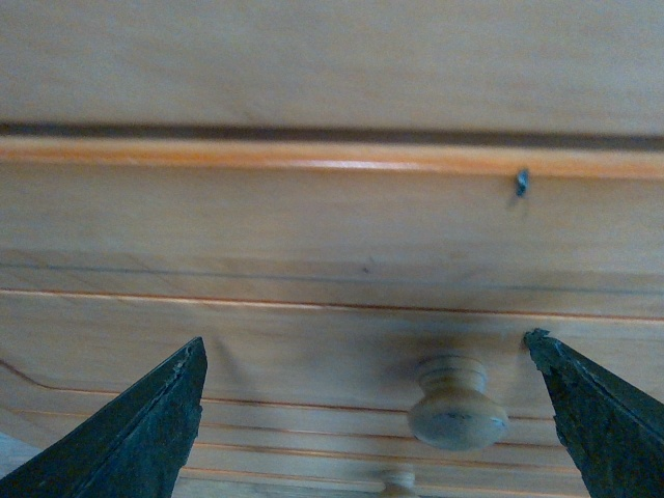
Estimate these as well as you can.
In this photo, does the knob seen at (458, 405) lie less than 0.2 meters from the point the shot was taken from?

yes

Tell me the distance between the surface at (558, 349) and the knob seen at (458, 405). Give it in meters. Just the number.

0.027

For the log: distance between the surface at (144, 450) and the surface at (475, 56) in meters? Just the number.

0.084

